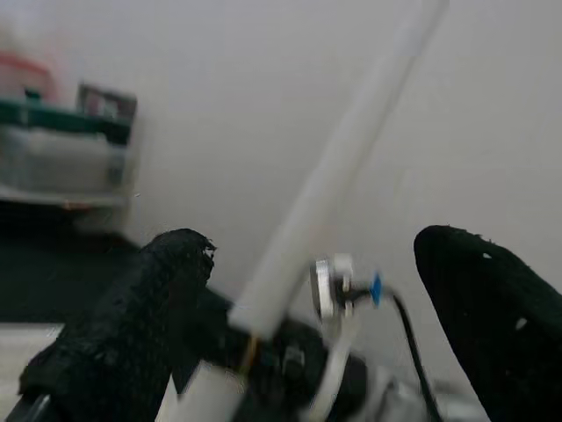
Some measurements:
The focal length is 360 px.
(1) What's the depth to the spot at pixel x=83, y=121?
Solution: It's roughly 87.1 centimeters from the lens.
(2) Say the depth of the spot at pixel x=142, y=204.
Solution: It's 88.3 centimeters away.
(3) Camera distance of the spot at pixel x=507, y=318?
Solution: Close to 6.6 centimeters.
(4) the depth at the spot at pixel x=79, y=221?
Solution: 91.6 centimeters from the camera.
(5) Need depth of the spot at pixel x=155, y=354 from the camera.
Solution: Around 6.7 centimeters.
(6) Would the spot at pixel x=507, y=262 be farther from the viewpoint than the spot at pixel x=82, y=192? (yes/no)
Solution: No.
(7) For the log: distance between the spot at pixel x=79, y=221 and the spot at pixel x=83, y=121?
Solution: I'd say 25.4 centimeters.
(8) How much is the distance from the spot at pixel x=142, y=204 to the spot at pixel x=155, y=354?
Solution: roughly 88.0 centimeters
